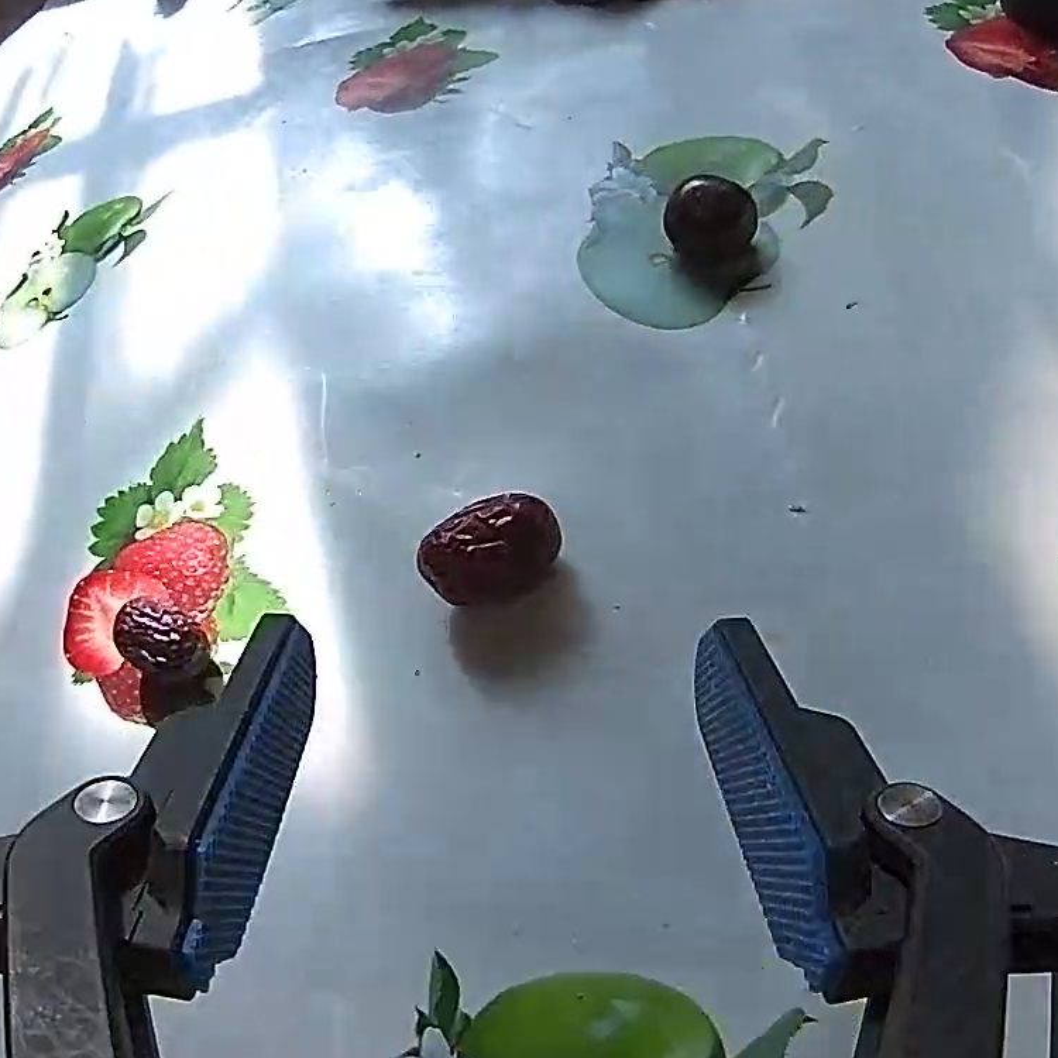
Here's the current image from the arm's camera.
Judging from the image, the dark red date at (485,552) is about 1.2 in long.
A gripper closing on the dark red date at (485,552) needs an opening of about 0.9 in.
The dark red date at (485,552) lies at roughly 7.3 in from the camera.
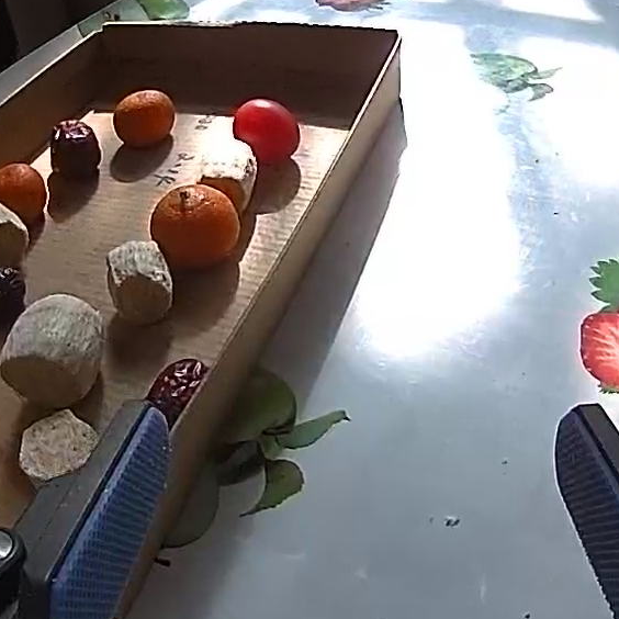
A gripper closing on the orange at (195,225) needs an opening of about 1.2 in.
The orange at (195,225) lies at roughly 9.8 in from the camera.
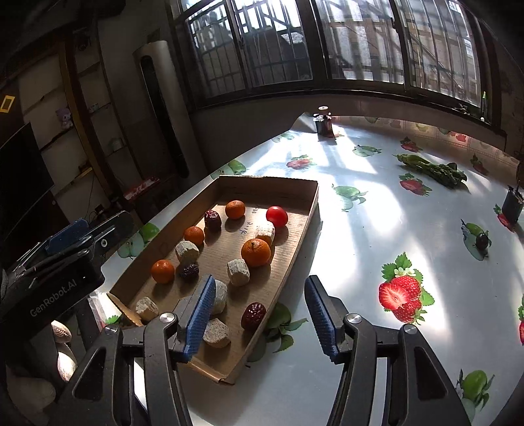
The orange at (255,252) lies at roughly 9.0 in from the camera.
